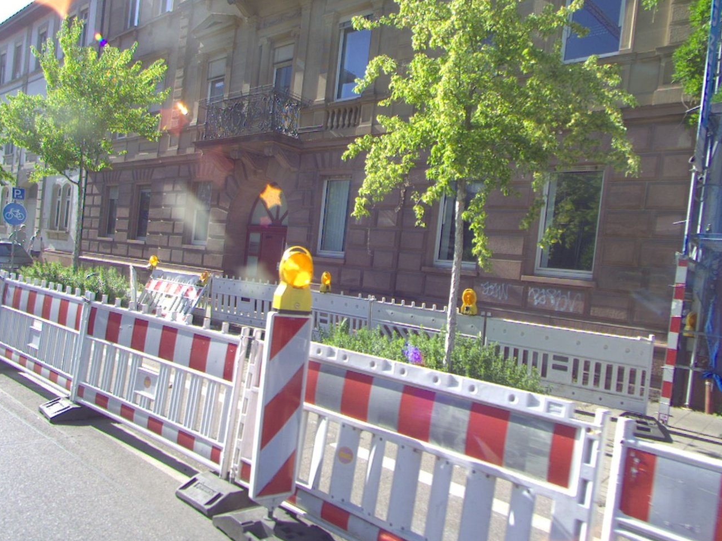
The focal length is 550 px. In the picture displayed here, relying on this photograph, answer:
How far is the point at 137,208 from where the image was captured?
19.3m

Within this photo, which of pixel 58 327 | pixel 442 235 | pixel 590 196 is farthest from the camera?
pixel 590 196

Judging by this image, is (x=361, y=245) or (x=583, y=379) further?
(x=361, y=245)

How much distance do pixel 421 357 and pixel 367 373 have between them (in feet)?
2.24

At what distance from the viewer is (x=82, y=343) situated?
4915mm

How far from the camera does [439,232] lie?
1157cm

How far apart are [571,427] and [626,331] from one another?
2.93m

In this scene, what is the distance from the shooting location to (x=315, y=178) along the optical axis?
44.2 feet

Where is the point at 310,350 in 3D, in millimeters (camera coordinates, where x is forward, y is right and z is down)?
(3275, -308, 458)

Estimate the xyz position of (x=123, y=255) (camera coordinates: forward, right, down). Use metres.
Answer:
(19.34, -8.57, -0.55)

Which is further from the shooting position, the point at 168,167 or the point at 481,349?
the point at 168,167

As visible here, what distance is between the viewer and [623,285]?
9.11 metres

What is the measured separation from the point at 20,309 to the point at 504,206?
26.3 ft

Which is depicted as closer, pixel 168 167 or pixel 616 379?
pixel 616 379

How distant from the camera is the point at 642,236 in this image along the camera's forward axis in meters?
9.02

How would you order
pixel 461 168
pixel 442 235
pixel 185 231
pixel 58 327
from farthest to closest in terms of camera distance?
pixel 185 231
pixel 442 235
pixel 461 168
pixel 58 327

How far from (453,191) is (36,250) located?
20.8 meters

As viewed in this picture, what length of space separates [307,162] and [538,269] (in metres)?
6.21

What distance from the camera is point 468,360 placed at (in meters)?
6.67

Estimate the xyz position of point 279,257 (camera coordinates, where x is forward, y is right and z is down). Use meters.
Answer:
(15.13, -2.26, -0.34)

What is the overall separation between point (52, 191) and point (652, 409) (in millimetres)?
24797

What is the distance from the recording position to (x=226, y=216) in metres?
15.6

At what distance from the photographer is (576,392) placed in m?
7.63
